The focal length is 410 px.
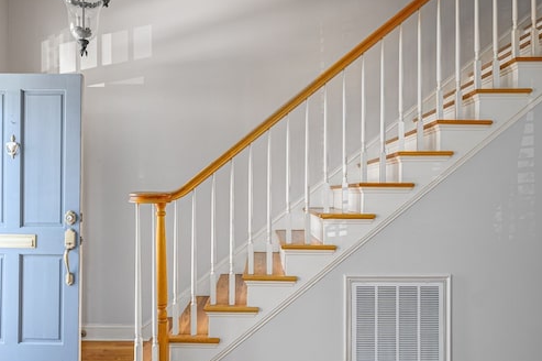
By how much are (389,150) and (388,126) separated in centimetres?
50

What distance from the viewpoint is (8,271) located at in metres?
2.85

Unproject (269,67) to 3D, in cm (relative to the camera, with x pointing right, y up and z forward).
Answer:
(-1, 99, 360)

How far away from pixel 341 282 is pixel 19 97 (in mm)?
2589

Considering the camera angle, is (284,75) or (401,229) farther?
(284,75)

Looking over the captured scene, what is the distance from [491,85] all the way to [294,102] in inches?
50.6

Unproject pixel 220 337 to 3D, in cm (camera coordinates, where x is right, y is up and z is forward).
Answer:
(-31, -96, 247)

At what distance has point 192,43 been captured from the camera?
3.59 metres

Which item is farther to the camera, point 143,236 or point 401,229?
point 143,236

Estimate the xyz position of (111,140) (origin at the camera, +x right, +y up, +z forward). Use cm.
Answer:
(-140, 35, 353)

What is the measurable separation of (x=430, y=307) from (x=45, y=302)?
262 cm

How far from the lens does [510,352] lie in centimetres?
252

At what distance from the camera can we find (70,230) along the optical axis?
2.84m

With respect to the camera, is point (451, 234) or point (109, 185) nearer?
point (451, 234)

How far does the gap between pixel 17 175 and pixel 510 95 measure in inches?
132

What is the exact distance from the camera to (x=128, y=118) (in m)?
3.55

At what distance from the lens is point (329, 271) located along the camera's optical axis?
2502 mm

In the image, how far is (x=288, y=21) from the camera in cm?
361

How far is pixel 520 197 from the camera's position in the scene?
8.39 ft

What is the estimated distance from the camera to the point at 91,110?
11.6ft

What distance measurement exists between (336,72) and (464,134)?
863 mm
